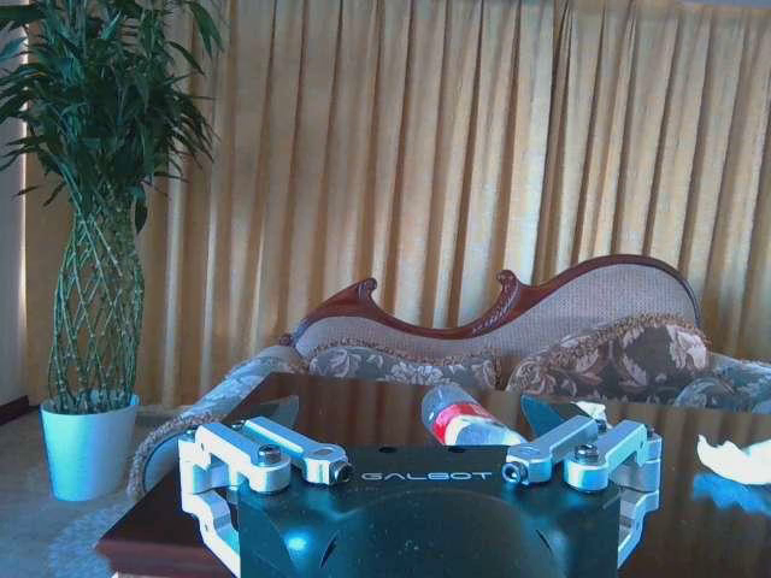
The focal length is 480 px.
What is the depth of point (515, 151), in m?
2.409
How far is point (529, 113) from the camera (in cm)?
237.6
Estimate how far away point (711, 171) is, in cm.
243.4
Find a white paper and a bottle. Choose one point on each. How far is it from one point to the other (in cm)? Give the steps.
White paper: pixel (737, 458), depth ≈ 50.8 cm
Bottle: pixel (464, 422), depth ≈ 47.5 cm
Offset across the image ≈ 30.6 cm
Depth offset = 50.8 - 47.5 = 3.3 cm
Straight-line distance = √(offset across the image² + depth offset²) = √(30.6² + 3.3²) = 30.8 cm
